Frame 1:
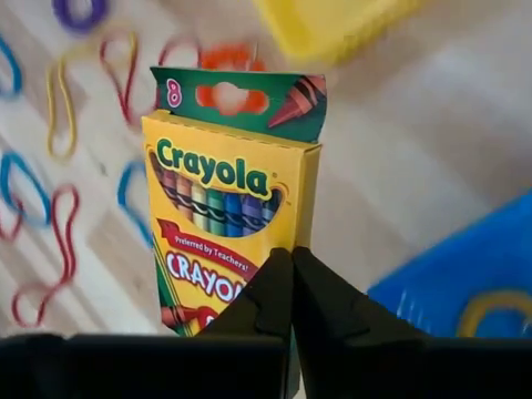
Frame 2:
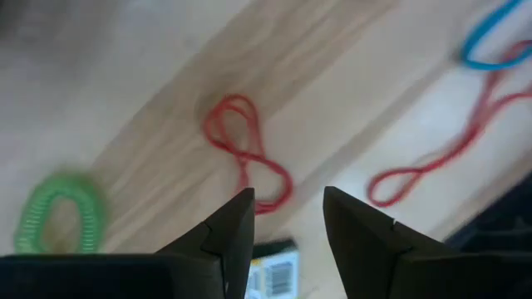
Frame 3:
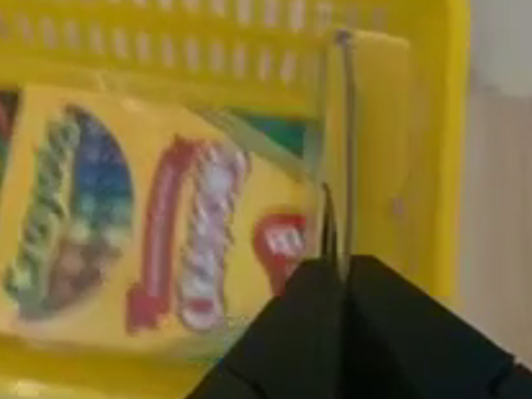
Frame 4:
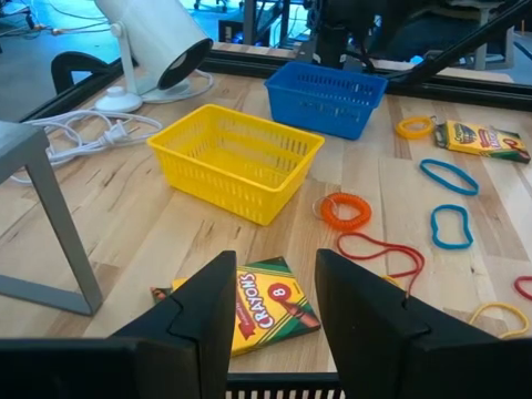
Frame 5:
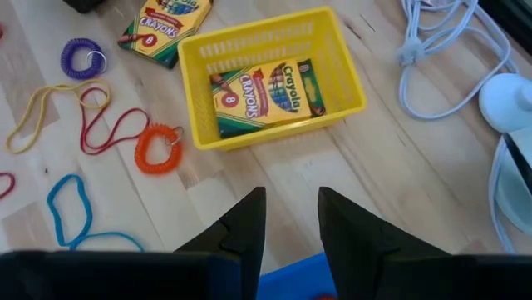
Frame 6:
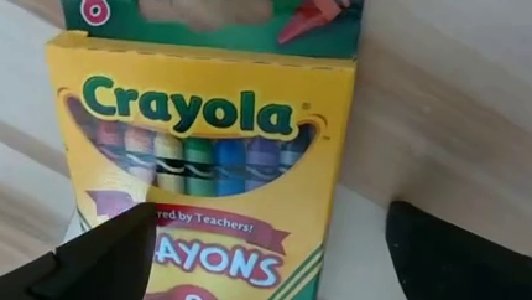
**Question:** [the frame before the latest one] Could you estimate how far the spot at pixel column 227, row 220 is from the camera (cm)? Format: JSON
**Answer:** {"answer_cm": 7.3}

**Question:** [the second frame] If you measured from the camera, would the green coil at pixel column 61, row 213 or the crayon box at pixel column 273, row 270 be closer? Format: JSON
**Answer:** {"answer": "green coil"}

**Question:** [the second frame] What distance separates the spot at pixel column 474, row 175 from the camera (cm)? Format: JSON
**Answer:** {"answer_cm": 20.1}

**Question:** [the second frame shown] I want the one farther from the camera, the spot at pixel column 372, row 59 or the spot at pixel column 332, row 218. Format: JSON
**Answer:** {"answer": "spot at pixel column 372, row 59"}

